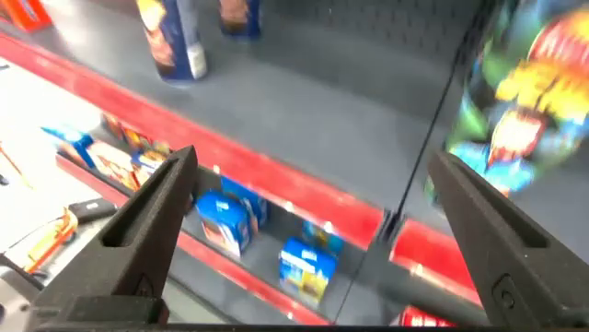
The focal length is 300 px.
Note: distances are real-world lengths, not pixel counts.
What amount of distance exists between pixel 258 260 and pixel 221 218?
0.138 m

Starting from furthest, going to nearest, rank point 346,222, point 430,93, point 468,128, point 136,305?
point 430,93, point 346,222, point 468,128, point 136,305

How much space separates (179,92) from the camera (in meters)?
0.361

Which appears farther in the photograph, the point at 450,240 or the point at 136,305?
the point at 450,240

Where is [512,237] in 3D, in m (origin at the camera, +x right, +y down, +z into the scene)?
(0.058, 0.019, 0.079)

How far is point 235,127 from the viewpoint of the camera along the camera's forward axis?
32.7 cm

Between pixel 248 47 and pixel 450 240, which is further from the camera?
pixel 248 47

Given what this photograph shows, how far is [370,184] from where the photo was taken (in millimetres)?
283

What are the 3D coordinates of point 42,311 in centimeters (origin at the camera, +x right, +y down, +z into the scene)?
(-5.1, 3.0, 6.1)

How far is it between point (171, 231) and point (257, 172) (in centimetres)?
21.5

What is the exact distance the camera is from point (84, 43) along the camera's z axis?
432mm

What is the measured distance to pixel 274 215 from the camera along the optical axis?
66.6 centimetres

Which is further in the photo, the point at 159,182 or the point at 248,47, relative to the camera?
the point at 248,47

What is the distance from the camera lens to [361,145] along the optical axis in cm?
31.2

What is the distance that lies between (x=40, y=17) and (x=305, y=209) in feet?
1.658

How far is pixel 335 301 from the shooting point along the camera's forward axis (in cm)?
57.0

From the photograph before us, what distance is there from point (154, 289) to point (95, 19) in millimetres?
551

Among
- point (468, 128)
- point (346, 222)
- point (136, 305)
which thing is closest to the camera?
point (136, 305)

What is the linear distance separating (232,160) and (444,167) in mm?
243

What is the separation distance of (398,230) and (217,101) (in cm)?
24.0

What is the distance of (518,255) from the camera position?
7.3 centimetres

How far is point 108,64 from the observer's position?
1.310 ft

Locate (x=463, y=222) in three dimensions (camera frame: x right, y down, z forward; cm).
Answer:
(5.6, 1.9, 9.8)
